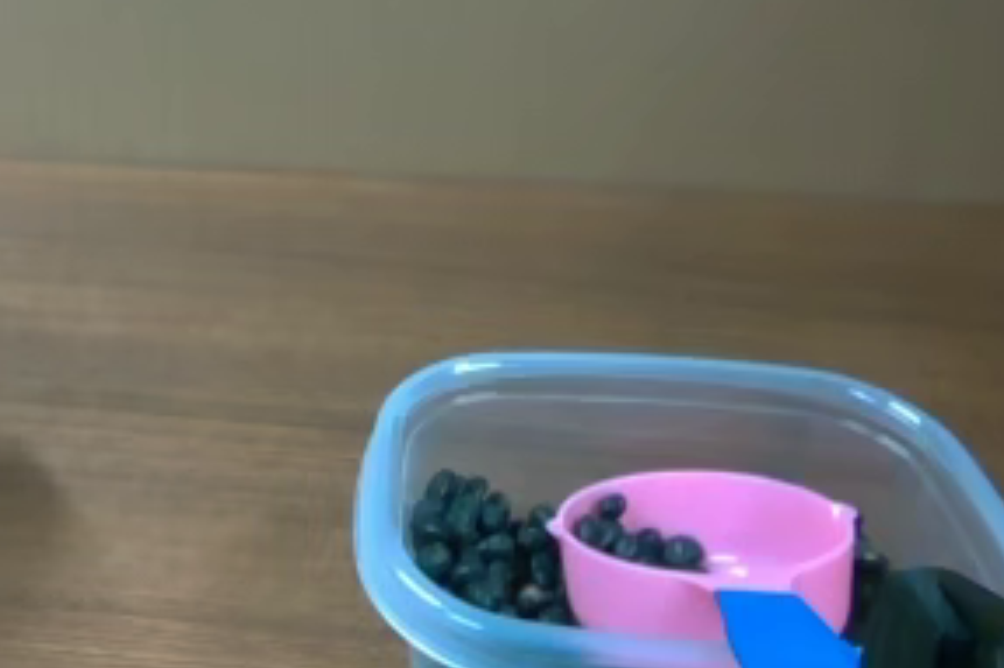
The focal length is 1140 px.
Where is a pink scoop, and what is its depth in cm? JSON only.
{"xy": [771, 533], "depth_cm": 31.3}
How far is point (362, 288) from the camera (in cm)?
52.3
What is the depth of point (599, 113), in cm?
61.7
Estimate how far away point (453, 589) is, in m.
0.300
